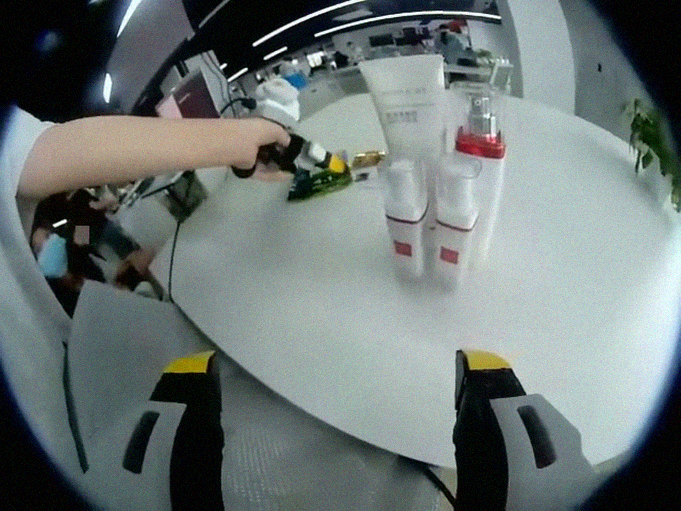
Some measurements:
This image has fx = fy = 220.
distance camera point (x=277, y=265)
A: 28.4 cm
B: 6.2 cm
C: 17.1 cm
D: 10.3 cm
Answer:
A
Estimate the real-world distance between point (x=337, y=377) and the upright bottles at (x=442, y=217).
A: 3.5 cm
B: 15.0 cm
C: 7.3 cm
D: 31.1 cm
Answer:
B
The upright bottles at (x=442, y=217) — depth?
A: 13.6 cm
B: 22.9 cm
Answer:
A
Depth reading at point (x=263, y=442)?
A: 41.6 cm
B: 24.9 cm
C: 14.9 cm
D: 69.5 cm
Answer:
C
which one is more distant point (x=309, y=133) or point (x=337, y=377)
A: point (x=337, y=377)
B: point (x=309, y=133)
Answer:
B
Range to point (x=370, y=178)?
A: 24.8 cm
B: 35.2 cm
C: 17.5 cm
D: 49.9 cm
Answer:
B
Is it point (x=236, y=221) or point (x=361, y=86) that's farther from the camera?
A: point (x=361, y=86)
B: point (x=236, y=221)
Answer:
A
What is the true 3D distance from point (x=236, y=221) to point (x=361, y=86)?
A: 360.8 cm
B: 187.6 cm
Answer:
B
